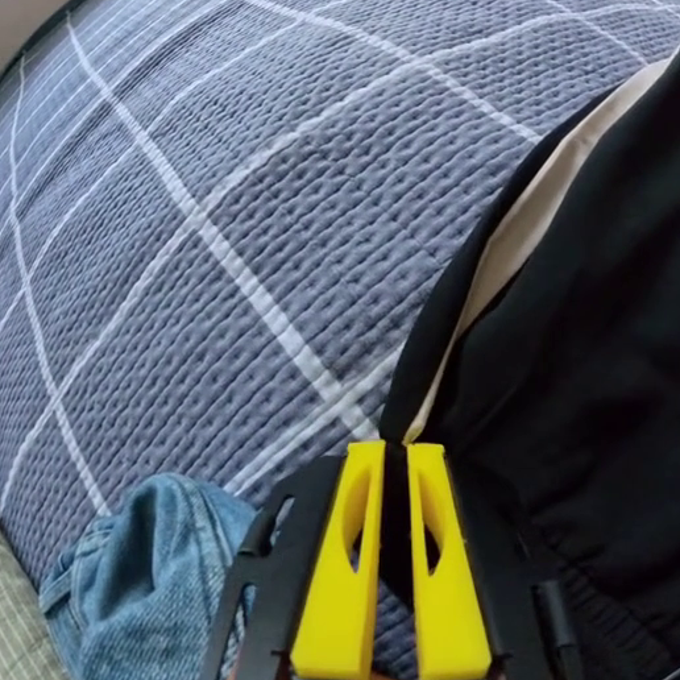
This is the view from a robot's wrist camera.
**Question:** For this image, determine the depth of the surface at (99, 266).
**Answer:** About 12.5 inches

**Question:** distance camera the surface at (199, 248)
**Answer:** About 10.9 inches

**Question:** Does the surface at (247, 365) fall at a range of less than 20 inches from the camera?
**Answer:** Yes

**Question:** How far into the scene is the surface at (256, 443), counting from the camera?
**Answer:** About 8.9 inches

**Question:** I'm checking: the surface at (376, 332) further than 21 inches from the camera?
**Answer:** No

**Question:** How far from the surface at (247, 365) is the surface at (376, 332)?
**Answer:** About 3.4 inches

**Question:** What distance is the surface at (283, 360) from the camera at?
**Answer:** About 9.2 inches

